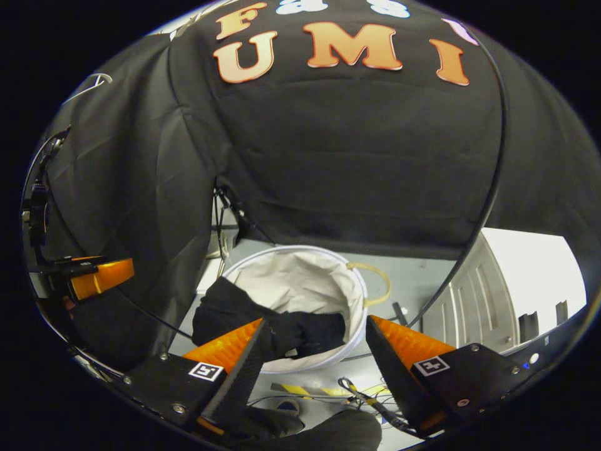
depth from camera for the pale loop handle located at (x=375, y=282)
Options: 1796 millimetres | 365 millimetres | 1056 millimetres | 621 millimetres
1056 millimetres
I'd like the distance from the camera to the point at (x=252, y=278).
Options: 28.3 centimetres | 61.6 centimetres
61.6 centimetres
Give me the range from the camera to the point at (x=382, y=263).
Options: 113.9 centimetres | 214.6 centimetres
113.9 centimetres
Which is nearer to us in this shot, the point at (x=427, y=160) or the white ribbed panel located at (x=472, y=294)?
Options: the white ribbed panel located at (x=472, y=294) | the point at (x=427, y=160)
the white ribbed panel located at (x=472, y=294)
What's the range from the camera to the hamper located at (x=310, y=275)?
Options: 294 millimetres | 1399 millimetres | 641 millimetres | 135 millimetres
641 millimetres
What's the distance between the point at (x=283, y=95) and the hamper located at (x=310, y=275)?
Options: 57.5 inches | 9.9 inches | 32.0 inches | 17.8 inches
32.0 inches
